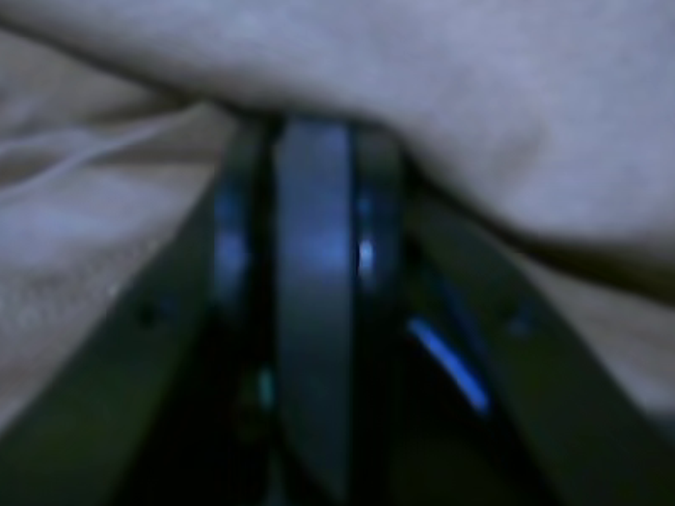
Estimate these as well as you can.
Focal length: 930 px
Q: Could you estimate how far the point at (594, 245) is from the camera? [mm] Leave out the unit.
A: 102
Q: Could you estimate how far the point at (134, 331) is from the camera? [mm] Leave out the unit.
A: 82
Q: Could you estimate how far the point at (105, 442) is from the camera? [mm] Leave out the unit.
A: 68
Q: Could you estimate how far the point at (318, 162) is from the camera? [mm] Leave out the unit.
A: 99
